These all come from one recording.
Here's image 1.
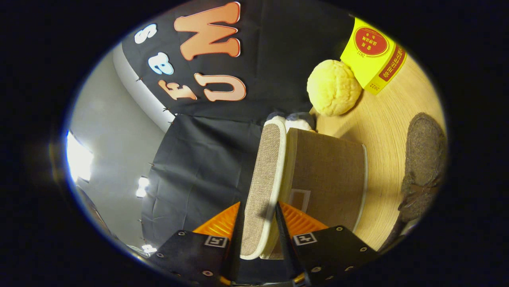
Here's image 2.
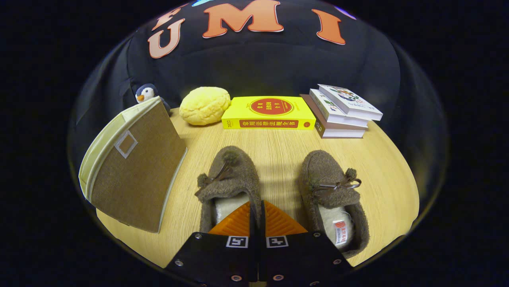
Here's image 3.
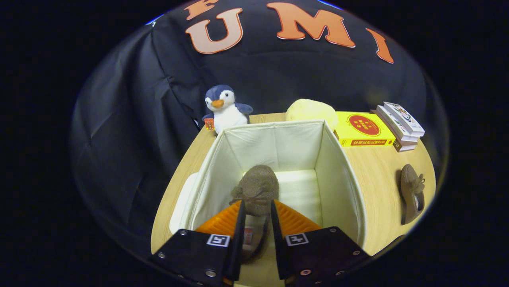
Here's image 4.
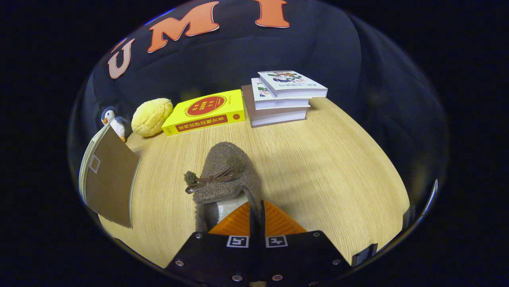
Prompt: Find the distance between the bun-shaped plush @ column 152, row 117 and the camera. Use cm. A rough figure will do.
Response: 29 cm.

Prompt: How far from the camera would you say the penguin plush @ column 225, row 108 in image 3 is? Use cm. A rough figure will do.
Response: 39 cm.

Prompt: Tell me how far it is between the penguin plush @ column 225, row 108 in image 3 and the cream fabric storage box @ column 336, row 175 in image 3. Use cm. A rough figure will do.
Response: 37 cm.

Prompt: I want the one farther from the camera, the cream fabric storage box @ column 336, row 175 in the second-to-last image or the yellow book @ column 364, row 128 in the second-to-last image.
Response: The yellow book.

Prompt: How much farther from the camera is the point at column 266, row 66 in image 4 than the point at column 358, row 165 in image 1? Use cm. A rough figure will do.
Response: 30 cm.

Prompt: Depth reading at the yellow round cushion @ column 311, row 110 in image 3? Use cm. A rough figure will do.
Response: 32 cm.

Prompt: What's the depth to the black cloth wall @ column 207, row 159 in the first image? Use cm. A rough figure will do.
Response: 98 cm.

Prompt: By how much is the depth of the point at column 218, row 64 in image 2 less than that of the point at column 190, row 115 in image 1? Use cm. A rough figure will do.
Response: 75 cm.

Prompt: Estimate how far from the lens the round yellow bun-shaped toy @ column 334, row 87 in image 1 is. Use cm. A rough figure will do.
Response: 21 cm.

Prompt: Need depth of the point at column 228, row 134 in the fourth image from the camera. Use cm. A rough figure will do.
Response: 32 cm.

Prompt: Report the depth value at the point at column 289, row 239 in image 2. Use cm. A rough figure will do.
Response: 6 cm.

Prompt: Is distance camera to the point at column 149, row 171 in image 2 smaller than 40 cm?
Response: Yes.

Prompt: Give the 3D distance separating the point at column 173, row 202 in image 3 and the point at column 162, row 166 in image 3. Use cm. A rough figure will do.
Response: 51 cm.

